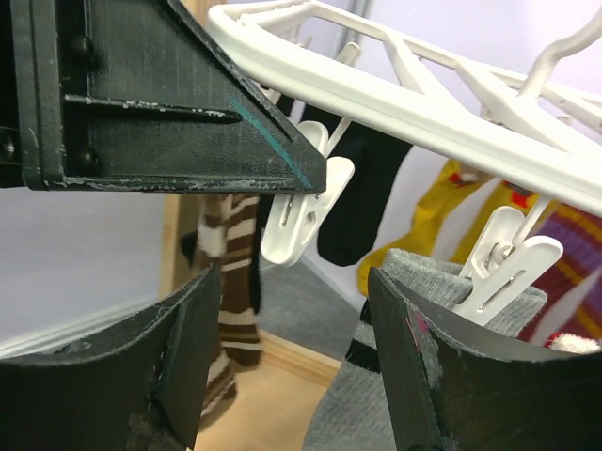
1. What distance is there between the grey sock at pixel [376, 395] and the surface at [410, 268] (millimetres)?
73 mm
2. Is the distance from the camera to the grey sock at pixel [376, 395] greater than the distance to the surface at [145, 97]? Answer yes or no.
yes
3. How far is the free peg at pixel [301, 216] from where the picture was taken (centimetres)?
13.0 cm
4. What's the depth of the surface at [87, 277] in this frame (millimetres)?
589 mm
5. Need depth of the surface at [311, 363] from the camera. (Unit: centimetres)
57.1 cm
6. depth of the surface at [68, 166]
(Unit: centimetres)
9.4 cm
